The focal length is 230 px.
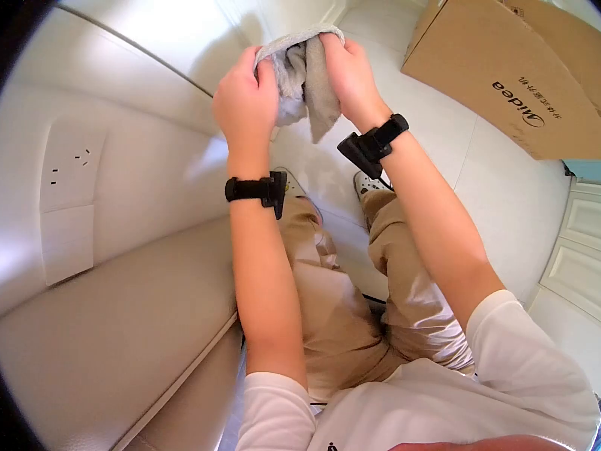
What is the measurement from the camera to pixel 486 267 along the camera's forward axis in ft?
0.69

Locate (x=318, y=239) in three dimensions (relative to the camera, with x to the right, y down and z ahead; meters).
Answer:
(0.032, 0.025, 0.408)

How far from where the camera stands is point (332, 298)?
0.35m

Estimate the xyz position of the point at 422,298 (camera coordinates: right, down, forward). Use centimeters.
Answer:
(19.1, 11.5, 31.7)

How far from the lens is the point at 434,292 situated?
0.989 ft

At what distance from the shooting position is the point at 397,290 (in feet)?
1.17

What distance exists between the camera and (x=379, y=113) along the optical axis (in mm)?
227

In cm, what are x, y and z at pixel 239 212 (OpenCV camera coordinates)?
(-7.2, -1.6, 26.5)

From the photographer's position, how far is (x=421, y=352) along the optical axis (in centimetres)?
36.0

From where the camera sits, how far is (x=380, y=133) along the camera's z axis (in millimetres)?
236

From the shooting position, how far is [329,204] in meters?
1.36

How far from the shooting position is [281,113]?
0.30 m

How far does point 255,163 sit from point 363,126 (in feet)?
0.43
